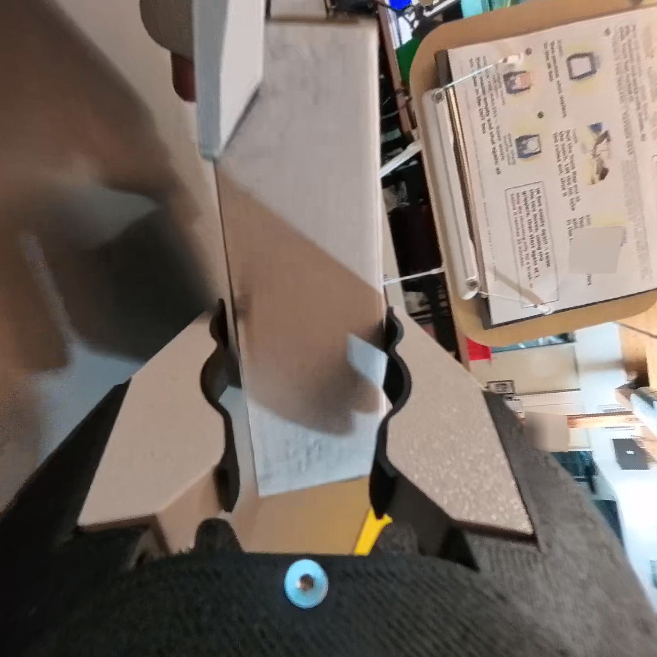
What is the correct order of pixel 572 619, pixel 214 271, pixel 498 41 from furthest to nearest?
pixel 498 41
pixel 214 271
pixel 572 619

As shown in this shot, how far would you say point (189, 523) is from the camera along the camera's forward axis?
0.064 m

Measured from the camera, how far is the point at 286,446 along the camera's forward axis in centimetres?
12.9

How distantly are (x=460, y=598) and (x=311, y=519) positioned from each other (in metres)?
0.254

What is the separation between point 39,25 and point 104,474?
18.9 cm

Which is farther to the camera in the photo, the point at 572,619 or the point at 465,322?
the point at 465,322

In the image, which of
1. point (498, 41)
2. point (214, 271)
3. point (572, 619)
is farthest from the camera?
point (498, 41)

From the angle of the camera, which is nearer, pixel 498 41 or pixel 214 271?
pixel 214 271

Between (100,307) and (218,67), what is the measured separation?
4.14 inches

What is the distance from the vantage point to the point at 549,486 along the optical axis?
6.9cm

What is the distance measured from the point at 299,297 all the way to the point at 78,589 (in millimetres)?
88

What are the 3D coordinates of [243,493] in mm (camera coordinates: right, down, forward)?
(-51, 98, 207)

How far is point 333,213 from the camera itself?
0.115 m

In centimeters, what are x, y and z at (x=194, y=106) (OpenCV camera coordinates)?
(-8.7, -14.4, 23.0)

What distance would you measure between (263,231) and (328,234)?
0.021 m

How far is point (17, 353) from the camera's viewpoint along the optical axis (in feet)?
0.379

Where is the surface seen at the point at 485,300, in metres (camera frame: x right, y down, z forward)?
(0.169, -0.030, 0.401)

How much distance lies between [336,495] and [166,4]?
0.349m

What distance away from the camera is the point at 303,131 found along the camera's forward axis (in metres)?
0.109

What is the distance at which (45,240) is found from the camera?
0.131 meters

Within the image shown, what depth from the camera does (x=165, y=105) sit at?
0.675ft

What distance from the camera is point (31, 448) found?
0.374 feet

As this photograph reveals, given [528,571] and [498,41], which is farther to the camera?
[498,41]
